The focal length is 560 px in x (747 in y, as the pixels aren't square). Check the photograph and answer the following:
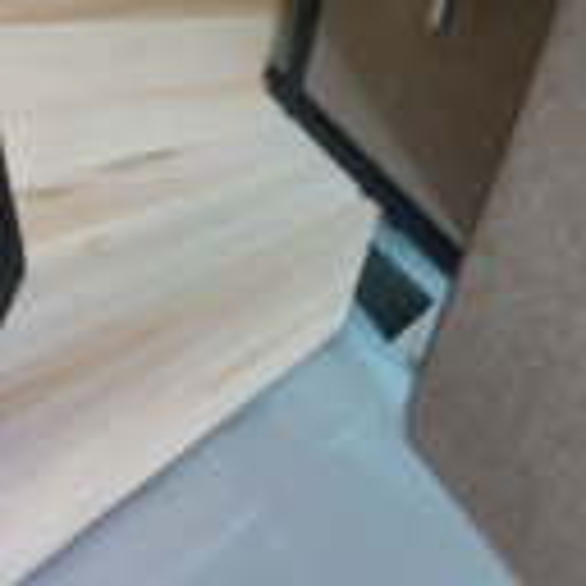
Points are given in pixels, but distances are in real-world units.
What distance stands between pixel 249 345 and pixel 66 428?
0.745ft

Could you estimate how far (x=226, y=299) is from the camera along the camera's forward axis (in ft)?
1.837

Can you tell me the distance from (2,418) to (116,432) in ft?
0.409

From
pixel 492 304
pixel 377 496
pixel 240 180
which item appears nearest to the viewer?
pixel 492 304

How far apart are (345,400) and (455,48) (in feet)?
1.501

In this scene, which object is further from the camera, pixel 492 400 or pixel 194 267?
pixel 194 267

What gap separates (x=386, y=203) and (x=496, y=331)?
19.7cm

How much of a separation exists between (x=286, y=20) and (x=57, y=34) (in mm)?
195

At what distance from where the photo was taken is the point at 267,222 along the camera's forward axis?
55.7 cm

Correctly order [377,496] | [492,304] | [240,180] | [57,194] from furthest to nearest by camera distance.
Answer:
[377,496] → [240,180] → [57,194] → [492,304]

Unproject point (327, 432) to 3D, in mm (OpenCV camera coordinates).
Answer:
(43, 136, 727)

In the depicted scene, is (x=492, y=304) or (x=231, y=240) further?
(x=231, y=240)

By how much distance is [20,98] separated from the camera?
0.311 m

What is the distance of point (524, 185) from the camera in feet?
0.697

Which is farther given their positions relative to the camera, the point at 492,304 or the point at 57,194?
the point at 57,194

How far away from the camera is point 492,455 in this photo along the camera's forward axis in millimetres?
241

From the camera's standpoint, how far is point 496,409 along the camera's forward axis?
235mm

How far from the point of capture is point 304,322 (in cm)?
73.0

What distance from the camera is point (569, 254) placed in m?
0.206

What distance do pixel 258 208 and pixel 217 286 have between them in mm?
68

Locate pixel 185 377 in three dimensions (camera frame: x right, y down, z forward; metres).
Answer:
(-0.108, 0.064, 0.563)

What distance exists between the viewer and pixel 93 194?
378mm

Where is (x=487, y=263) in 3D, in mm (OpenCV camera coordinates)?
(77, -8, 226)
